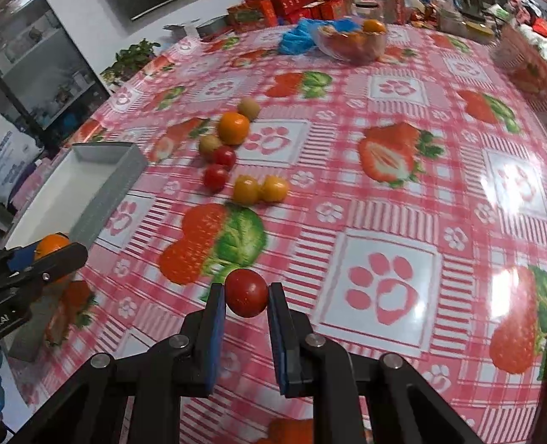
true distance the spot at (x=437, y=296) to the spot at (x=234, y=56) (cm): 52.5
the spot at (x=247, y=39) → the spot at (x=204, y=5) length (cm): 201.2
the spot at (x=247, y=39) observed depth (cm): 49.6
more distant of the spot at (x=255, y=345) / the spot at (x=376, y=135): spot at (x=376, y=135)
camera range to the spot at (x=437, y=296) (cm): 13.4
